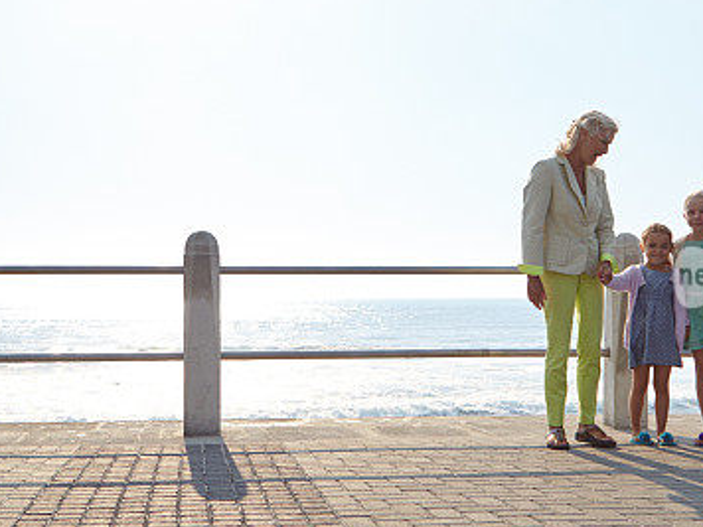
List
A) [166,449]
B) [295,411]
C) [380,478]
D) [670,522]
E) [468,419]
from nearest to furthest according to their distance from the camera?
[670,522]
[380,478]
[166,449]
[468,419]
[295,411]

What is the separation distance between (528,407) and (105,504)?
12.6m

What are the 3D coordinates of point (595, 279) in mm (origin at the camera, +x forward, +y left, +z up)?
(6151, -1535, -104)

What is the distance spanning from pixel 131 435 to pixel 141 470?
1.35 meters

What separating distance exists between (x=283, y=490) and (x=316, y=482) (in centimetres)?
25

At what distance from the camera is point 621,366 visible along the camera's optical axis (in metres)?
6.97

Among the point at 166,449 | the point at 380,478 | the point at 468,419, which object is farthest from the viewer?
the point at 468,419

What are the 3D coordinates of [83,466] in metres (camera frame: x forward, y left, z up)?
(5.16, 1.45, -1.10)

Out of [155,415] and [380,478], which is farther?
[155,415]

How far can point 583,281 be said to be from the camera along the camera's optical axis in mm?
6129

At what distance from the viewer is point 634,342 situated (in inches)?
251

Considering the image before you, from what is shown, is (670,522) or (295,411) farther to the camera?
(295,411)

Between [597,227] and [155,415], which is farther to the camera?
[155,415]

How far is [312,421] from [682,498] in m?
3.12

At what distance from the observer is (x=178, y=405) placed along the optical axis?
698 inches

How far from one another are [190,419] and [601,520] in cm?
305

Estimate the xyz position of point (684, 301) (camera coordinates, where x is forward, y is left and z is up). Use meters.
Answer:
(6.29, -2.14, -0.25)

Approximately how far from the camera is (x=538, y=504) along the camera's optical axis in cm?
426

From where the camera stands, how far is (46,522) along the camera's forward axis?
383 cm

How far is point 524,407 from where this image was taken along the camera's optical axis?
52.6 ft

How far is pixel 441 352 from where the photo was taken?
6514mm

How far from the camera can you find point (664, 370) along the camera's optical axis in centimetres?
639

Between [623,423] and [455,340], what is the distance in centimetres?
3884
